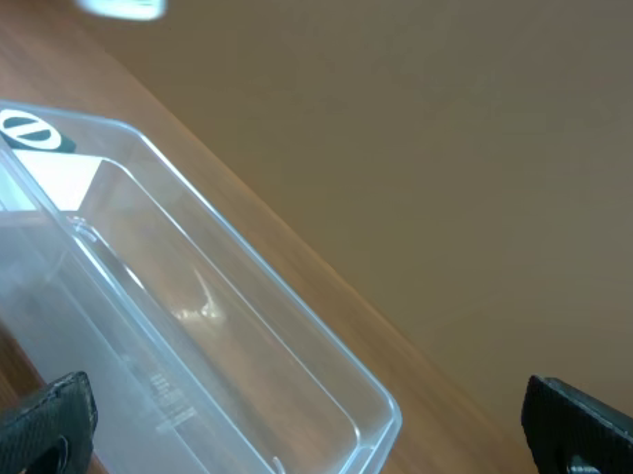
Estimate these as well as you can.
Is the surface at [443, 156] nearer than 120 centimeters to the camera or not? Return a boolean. true
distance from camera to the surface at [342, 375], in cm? 30.2 centimeters
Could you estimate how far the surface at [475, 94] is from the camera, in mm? 543 millimeters
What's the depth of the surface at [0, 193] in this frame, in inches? 10.6 inches
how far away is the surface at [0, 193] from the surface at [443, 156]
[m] 0.475 meters
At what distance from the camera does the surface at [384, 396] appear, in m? 0.283 meters
